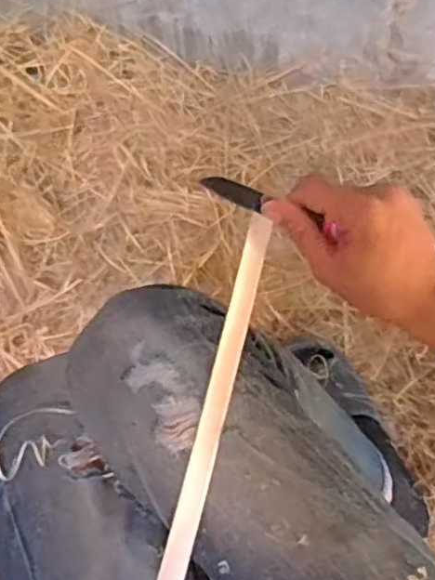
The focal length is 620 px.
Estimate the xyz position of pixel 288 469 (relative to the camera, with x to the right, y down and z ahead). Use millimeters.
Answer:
(49, 119, 415)

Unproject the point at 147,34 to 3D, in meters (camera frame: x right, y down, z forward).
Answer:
(-0.112, -0.421, 1.031)

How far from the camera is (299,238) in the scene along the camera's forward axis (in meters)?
0.43

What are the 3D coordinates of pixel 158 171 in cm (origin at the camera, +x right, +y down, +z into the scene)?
(-9.2, -19.2, 101.7)

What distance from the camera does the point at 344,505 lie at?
41.6 centimetres

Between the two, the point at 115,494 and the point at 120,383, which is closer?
the point at 120,383

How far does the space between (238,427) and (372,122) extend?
770 millimetres

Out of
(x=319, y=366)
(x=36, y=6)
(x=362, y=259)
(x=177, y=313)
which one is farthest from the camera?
(x=36, y=6)

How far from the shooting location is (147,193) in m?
1.01

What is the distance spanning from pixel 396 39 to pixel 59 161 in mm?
586

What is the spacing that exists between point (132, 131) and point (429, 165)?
1.630 ft

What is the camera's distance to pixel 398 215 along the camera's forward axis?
0.40 m

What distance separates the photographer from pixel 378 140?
1018 millimetres

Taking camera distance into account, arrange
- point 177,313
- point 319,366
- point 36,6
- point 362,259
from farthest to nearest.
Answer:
point 36,6, point 319,366, point 177,313, point 362,259

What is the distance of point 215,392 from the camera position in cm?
42.3

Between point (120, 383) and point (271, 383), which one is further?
point (271, 383)

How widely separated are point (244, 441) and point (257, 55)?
81.0cm

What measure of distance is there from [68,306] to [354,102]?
0.58 metres

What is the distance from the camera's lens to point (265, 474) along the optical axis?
0.41 m

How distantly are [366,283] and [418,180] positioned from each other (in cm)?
62.8

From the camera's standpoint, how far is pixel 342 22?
0.98 meters

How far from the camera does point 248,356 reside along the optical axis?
0.46m
